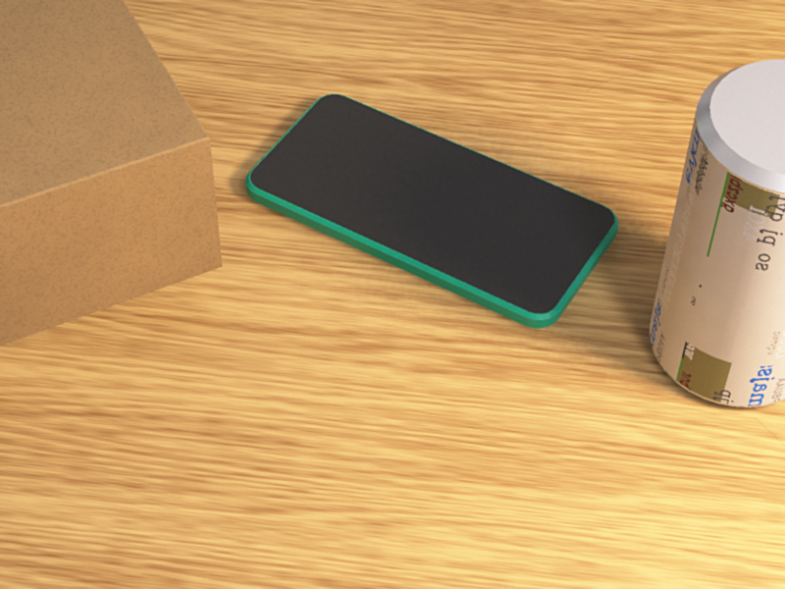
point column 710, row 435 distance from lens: 59.9 centimetres.
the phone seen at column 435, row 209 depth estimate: 66.2 centimetres.
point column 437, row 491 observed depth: 58.1 centimetres.
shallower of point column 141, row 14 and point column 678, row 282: Point column 678, row 282.
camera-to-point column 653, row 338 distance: 61.8 centimetres.
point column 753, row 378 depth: 59.0 centimetres.
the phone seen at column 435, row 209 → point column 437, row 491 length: 13.4 centimetres.
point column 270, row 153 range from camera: 68.2 centimetres.
